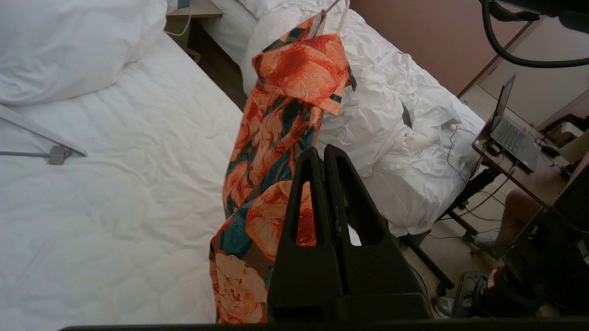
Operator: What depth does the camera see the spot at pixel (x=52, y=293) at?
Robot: 56.6 cm
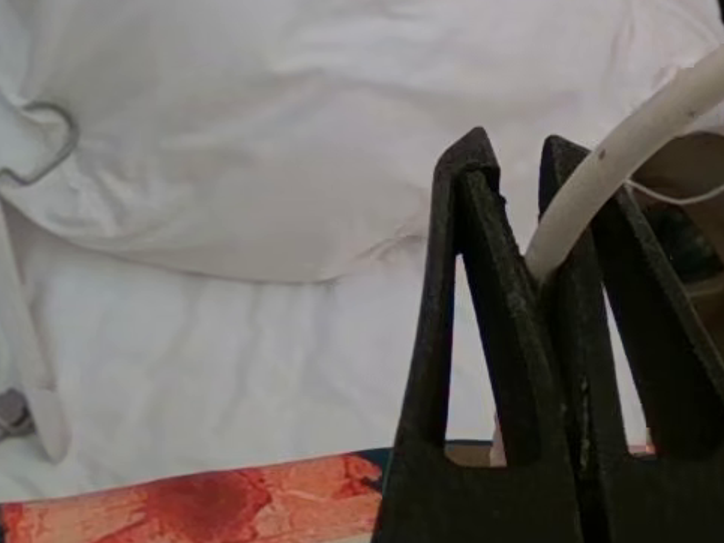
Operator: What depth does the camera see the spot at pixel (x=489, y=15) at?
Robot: 89.8 cm
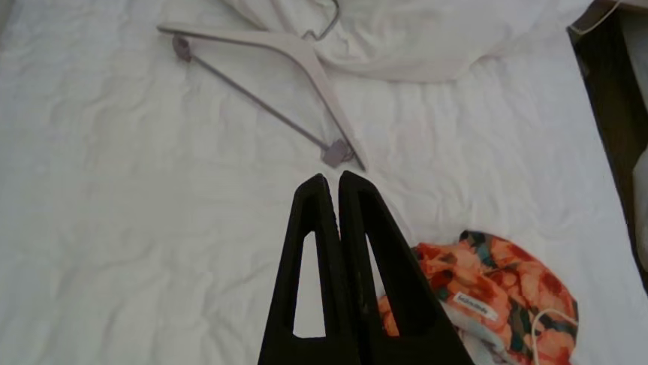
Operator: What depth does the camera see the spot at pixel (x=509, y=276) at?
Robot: 72.2 cm
